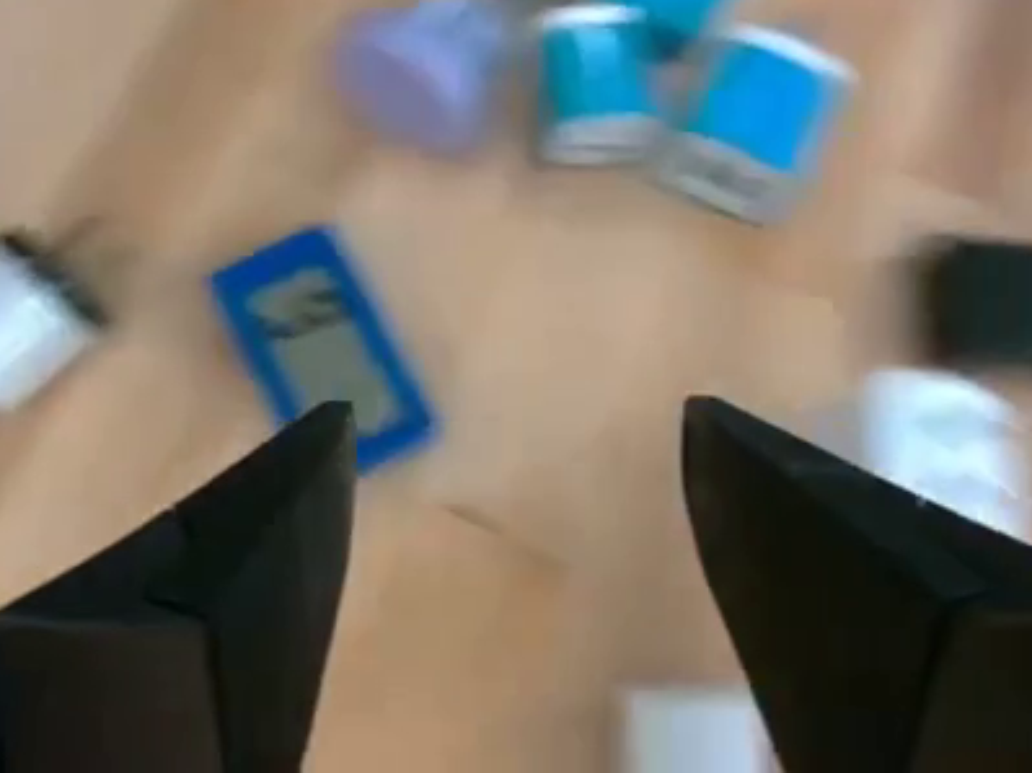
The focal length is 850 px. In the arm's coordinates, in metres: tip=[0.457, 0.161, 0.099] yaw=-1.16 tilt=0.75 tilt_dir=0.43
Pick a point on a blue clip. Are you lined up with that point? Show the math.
Blue clip: pixel (322, 345)
Where the gripper would land if lowered vertically: (508, 540)
Error right in the picture ≈ -0.047 m
Error up in the picture ≈ 0.045 m
Picture right, in the arm's axes = (cos(yaw), sin(yaw)) = (cos(-1.16), sin(-1.16)) = (0.399, -0.917)
Picture up, in the arm's axes = (-sin(yaw), cos(yaw)) = (0.917, 0.399)
Move = error right × picture right + error up × picture up = -0.047 × (0.399, -0.917) + 0.045 × (0.917, 0.399) = (0.023, 0.061) m
Goal = tip + move = (0.457, 0.161) + (0.023, 0.061) = (0.480, 0.222) m
Distance to move = √(0.023² + 0.061²) = 0.065 m
Lined up (within 0.02 m)? 0.065 ≥ 0.02, so no
